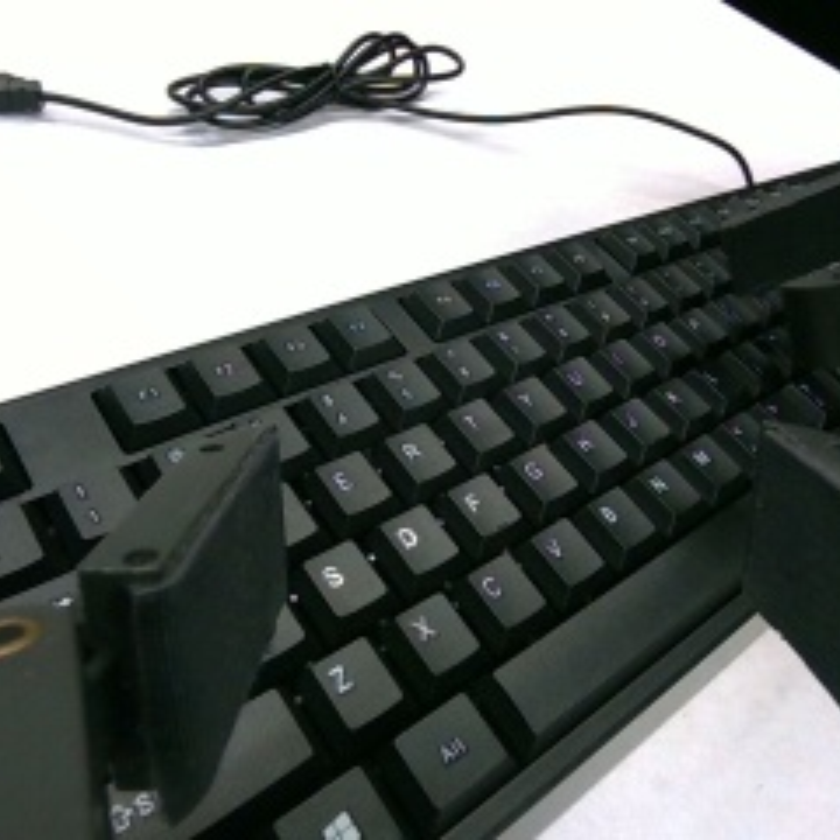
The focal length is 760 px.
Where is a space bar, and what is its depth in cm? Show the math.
Position in the image: (547, 687)
Edge pixels: (607, 592), (655, 656)
Apparent span = √((655 - 607)² + (656 - 592)²) = 80 px
Actual span ≈ 1.7 cm
Depth = focal length · actual span / apparent span = 760 · 1.7 / 80 = 16.1 cm
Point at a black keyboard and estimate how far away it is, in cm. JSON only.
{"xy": [523, 404], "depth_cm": 19.7}
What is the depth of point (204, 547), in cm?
7.5
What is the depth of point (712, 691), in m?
0.180
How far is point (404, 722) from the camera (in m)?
0.143
